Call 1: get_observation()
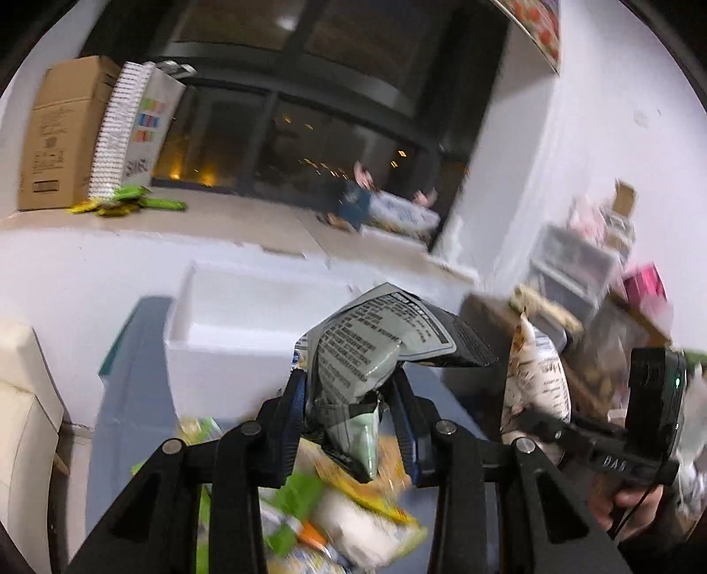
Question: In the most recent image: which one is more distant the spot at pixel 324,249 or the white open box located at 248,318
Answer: The spot at pixel 324,249.

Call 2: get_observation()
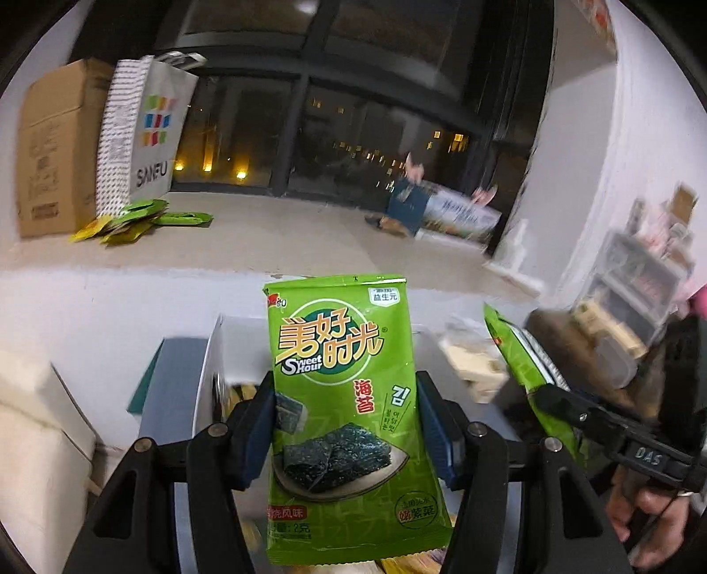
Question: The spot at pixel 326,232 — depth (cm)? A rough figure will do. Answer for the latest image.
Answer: 61 cm.

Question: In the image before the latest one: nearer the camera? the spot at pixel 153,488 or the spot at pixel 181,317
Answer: The spot at pixel 153,488.

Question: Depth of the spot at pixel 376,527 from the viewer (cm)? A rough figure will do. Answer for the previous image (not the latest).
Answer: 17 cm.

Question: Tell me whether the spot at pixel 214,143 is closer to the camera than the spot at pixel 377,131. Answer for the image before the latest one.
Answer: Yes.

